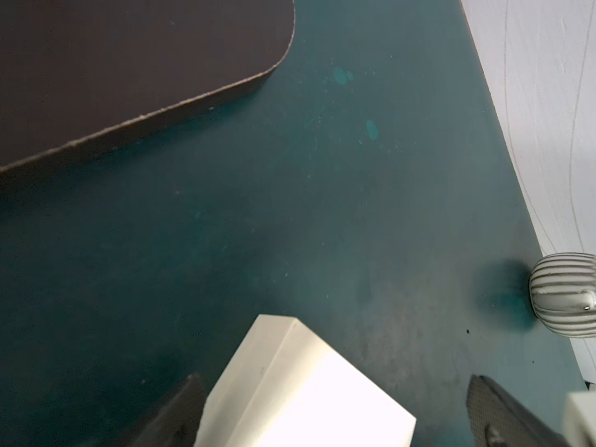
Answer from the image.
- How far away does the striped cup sit from the point where this was shot?
- approximately 30.7 centimetres
- gripper has to go left to reach the striped cup?
- no
